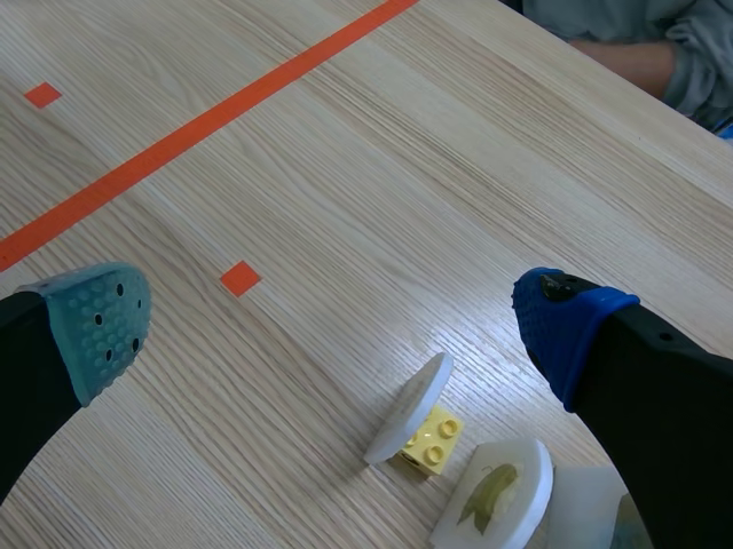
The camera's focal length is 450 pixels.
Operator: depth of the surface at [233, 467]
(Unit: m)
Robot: That's 0.243 metres.
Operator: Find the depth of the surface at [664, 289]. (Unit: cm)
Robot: Somewhere near 32.9 centimetres.
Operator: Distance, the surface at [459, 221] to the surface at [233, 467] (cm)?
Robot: Approximately 22.0 centimetres.
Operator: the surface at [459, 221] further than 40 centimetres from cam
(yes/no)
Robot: No.
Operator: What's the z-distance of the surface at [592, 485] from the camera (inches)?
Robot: About 9.2 inches.
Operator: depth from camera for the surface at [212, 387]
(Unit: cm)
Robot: Estimated at 25.9 centimetres.
